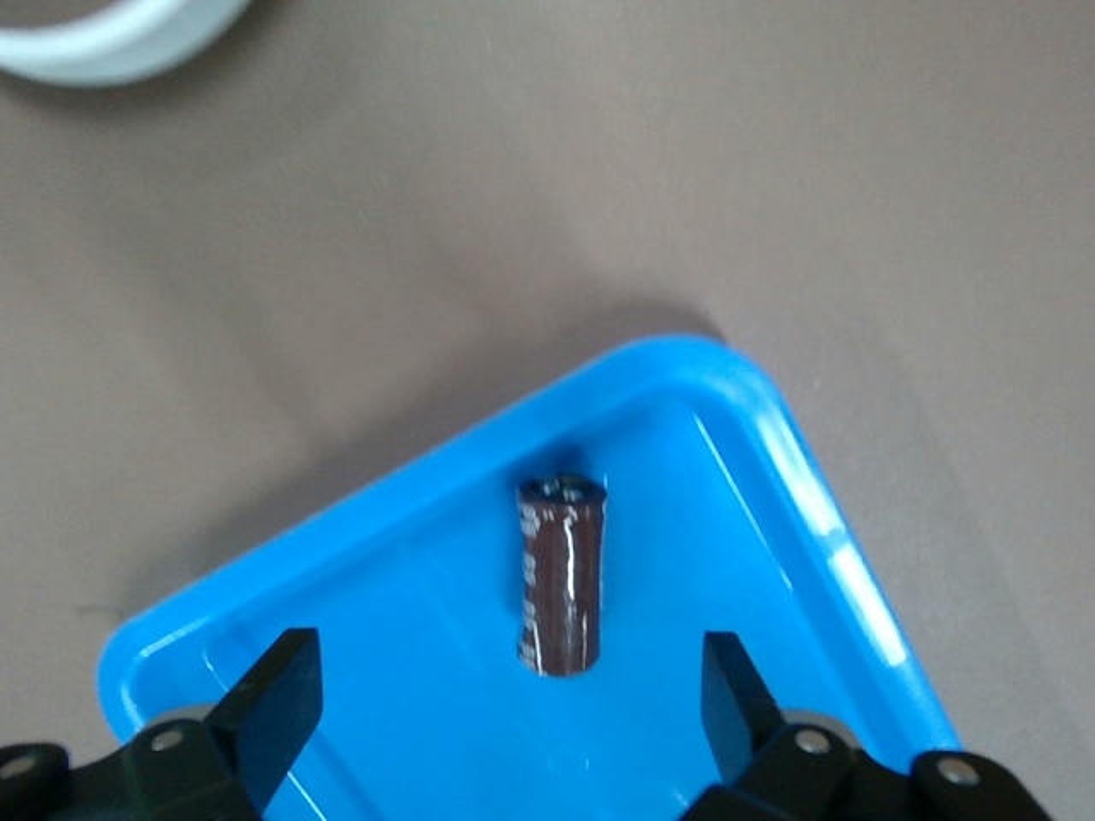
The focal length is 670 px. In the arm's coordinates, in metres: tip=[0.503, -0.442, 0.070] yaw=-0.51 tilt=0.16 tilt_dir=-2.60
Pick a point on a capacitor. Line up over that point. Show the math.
Capacitor: at (563, 573)
Where the gripper would land: (532, 576)
Error right in the image ≈ 0.009 m
Error up in the image ≈ 0.002 m
Image right, in the arm's axes = (cos(yaw), sin(yaw)) = (cos(-0.51), sin(-0.51)) = (0.873, -0.488)
Image up, in the arm's axes = (-sin(yaw), cos(yaw)) = (0.488, 0.873)
Move = error right × image right + error up × image up = 0.009 × (0.873, -0.488) + 0.002 × (0.488, 0.873) = (0.009, -0.003) m
Goal = tip + move = (0.503, -0.442) + (0.009, -0.003) = (0.512, -0.445) m
Length of the move = √(0.009² + (-0.003)²) = 0.009 m
Already lined up (within 0.02 m)? 0.009 < 0.02, so yes
